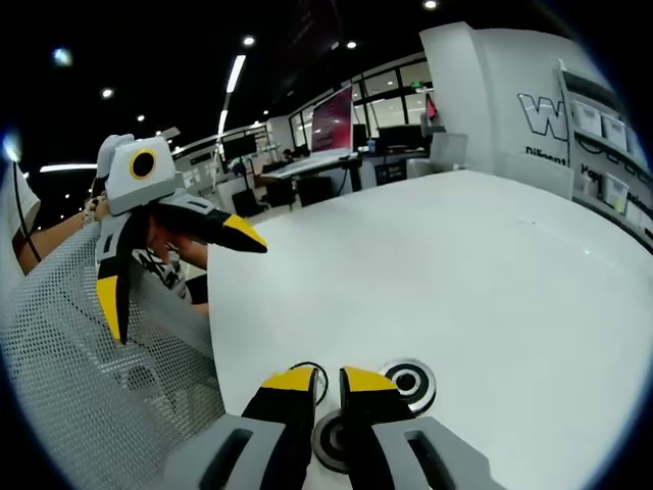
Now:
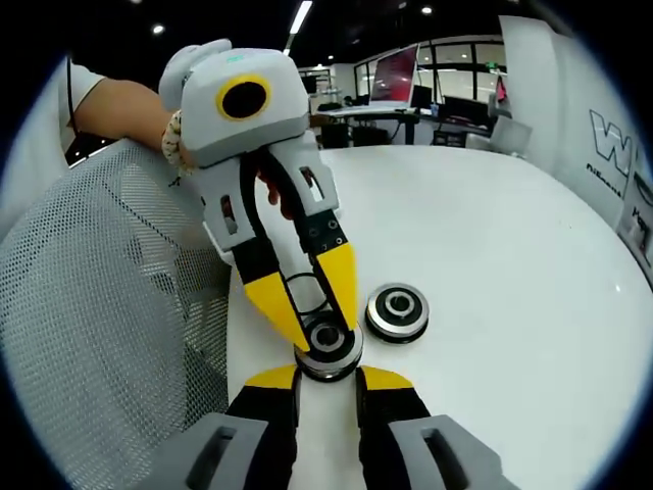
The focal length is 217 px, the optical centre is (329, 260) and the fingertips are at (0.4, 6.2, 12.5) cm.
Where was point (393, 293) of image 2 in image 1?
[398, 372]
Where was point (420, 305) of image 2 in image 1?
[426, 379]
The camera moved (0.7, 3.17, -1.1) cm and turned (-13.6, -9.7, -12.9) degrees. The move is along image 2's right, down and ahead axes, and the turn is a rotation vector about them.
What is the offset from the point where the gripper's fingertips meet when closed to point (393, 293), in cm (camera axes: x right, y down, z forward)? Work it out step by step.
Match in image 1: (398, 372)
Lens distortion: too large to triangulate
Depth by eye ≈ 14.0 cm
Right of the camera ≈ 4.3 cm
Down from the camera ≈ 2.2 cm
From the fingertips = (right, down, depth) − fingertips = (4.3, 2.2, 14.0) − (0.4, 6.2, 12.5) = (3.9, -4.0, 1.5) cm
Is that point where the fingertips would close? no
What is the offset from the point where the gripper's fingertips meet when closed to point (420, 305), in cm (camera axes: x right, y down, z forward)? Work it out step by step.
Match in image 1: (426, 379)
Lens distortion: too large to triangulate
Depth by eye ≈ 13.3 cm
Right of the camera ≈ 6.1 cm
Down from the camera ≈ 3.0 cm
From the fingertips = (right, down, depth) − fingertips = (6.1, 3.0, 13.3) − (0.4, 6.2, 12.5) = (5.7, -3.2, 0.8) cm
Is that point where the fingertips would close? no
